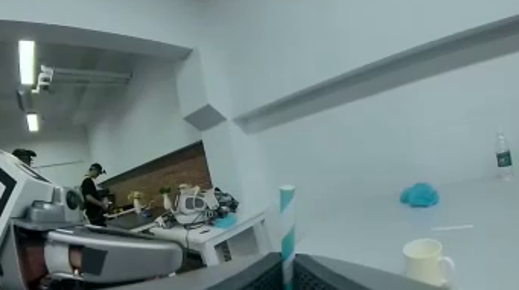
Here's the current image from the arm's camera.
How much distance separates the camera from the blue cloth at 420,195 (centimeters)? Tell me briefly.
Close to 87.4 cm.
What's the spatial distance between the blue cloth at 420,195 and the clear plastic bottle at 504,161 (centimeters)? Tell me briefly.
Just about 41.7 cm.
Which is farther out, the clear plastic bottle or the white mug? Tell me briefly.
I'd go with the clear plastic bottle.
